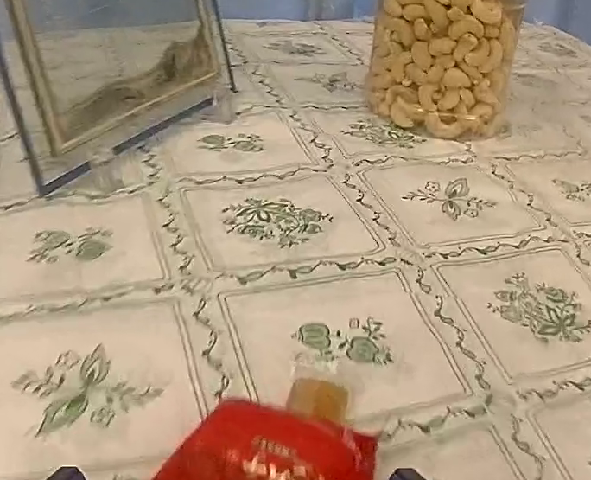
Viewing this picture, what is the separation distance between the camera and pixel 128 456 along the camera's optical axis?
0.199 meters

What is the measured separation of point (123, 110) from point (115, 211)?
6.5cm

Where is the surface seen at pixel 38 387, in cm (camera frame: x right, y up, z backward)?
(-9.3, -5.2, -21.6)

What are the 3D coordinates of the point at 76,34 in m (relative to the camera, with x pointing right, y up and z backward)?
(-0.109, 0.108, -0.305)

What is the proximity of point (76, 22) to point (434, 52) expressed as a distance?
0.700ft

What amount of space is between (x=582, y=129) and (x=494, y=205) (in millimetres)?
170

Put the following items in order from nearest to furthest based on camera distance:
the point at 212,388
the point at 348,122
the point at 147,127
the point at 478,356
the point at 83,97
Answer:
the point at 212,388, the point at 478,356, the point at 83,97, the point at 147,127, the point at 348,122

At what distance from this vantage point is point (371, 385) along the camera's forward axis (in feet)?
0.772

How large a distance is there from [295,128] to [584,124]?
0.238 metres

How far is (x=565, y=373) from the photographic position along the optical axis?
0.819 feet

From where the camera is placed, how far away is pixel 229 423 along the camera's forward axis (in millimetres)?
182

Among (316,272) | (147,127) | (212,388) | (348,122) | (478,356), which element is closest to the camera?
(212,388)

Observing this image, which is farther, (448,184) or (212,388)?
(448,184)

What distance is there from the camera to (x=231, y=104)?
420 millimetres

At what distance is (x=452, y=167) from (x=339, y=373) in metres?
0.184

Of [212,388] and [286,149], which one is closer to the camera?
[212,388]

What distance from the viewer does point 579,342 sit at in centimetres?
26.7

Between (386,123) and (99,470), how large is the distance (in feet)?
0.997

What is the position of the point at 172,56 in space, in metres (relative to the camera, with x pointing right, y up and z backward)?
(-0.071, 0.110, -0.368)

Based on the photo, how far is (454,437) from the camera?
0.219m

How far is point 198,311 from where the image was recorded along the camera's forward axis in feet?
0.843

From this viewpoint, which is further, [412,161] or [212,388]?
[412,161]

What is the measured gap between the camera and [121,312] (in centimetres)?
25.1
